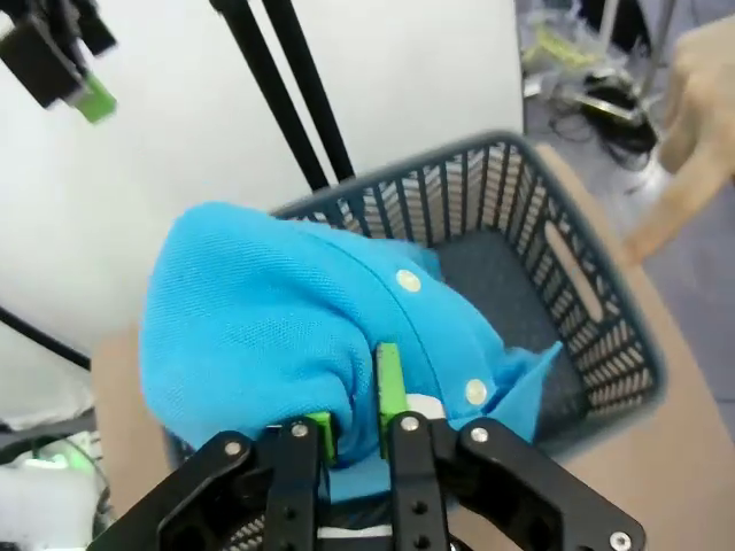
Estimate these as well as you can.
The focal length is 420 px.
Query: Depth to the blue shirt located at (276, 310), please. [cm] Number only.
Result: 12.4
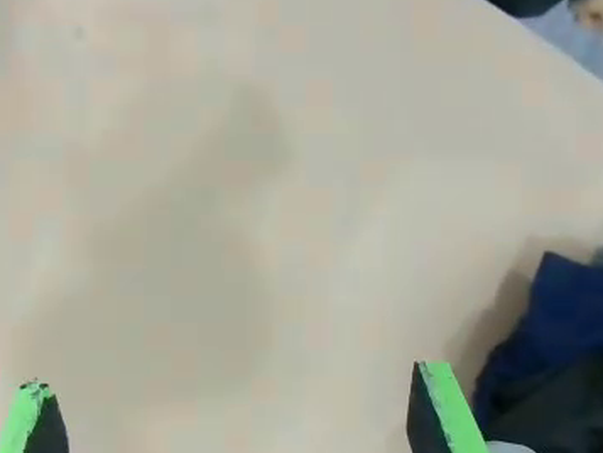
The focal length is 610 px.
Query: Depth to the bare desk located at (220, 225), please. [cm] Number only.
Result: 49.7
